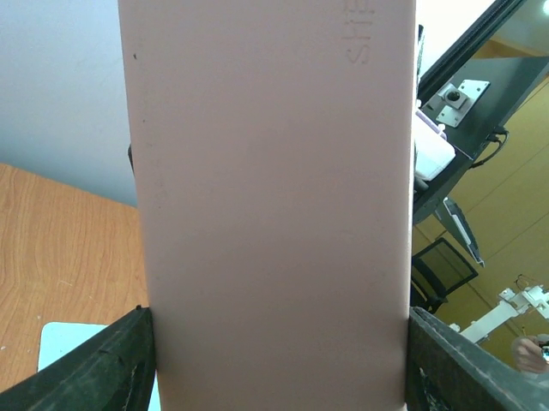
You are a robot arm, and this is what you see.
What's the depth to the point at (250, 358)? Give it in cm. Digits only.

9.4

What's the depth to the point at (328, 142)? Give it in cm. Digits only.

8.6

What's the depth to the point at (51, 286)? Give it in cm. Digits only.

42.9

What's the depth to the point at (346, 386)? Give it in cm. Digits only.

9.4

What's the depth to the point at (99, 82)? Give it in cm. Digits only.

54.8

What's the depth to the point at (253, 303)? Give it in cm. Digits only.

9.2

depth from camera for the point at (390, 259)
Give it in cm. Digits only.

9.0

